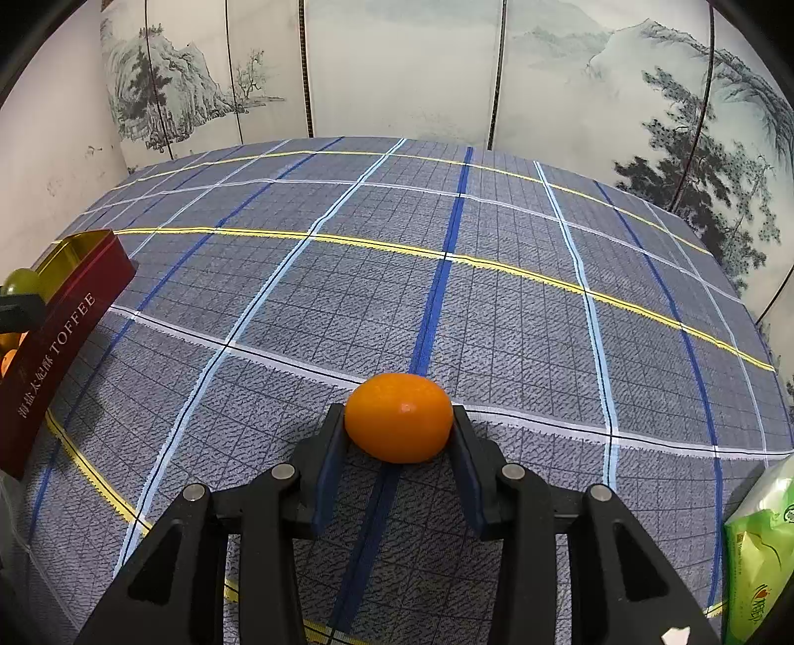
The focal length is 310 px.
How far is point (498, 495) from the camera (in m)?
0.07
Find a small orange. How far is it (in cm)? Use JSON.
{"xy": [398, 417], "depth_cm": 9.5}
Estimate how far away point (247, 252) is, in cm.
20.8
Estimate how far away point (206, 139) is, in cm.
92.5
